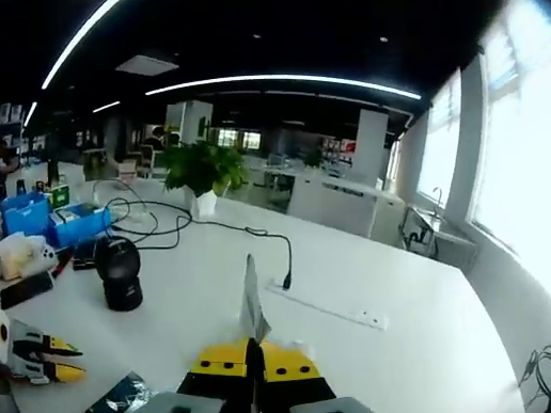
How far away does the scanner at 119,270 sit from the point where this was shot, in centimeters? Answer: Roughly 31.5 centimeters.
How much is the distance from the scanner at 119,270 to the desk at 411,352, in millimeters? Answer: Roughly 585 millimeters.
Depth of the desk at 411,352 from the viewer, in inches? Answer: Roughly 12.8 inches.
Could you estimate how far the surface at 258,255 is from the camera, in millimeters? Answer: Roughly 656 millimeters.
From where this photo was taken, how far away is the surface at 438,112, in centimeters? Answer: Roughly 269.9 centimeters.
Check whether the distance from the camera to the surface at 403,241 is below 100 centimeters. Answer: Nope.
